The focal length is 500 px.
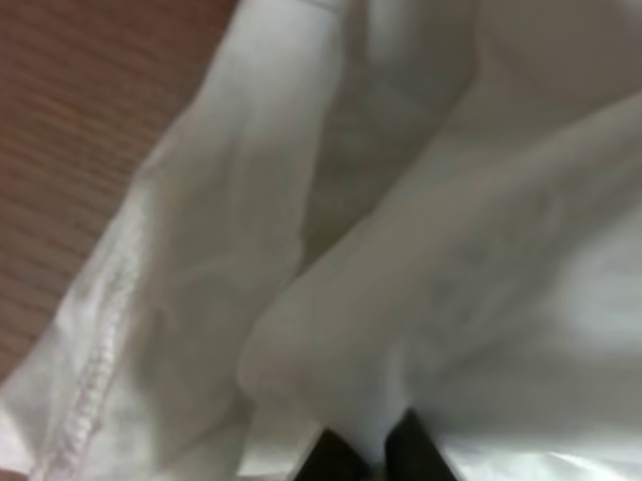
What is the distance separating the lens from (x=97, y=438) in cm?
11.6

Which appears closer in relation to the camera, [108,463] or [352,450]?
[352,450]

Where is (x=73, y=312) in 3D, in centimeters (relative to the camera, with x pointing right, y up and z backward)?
(-5.7, -1.7, -12.2)

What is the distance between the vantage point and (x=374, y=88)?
0.108m

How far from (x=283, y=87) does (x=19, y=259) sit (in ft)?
0.242

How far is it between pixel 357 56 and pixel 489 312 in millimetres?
65

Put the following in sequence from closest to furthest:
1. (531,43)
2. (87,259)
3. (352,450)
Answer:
(352,450) < (531,43) < (87,259)

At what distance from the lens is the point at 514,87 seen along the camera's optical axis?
0.106 m

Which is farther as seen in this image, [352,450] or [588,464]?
[588,464]

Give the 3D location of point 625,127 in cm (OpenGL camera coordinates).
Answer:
(6.8, 2.5, -10.5)

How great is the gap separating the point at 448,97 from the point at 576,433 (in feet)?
0.284

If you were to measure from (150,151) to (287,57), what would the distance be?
3.7 cm

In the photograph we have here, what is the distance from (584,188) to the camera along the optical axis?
0.109 metres

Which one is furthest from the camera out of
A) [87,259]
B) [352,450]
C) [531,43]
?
[87,259]

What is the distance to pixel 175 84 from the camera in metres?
0.110

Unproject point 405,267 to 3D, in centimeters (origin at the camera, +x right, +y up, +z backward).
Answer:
(1.9, -0.6, -11.3)

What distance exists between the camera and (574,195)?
10.9 centimetres

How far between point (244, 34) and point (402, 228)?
0.171 ft

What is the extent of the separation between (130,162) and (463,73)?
7.5 centimetres

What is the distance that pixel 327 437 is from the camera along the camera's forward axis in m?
0.077

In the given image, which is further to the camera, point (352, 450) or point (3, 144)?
point (3, 144)

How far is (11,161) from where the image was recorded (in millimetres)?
117

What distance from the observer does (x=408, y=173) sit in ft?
0.365
